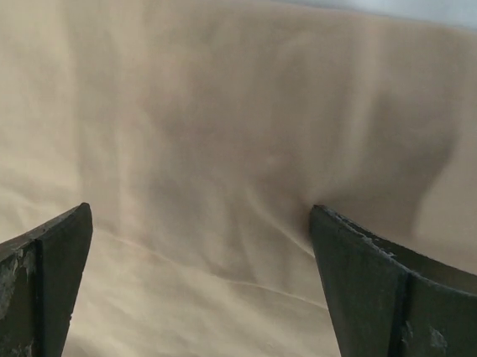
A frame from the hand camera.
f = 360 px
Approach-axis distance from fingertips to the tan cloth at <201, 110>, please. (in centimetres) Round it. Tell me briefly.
4 cm forward.

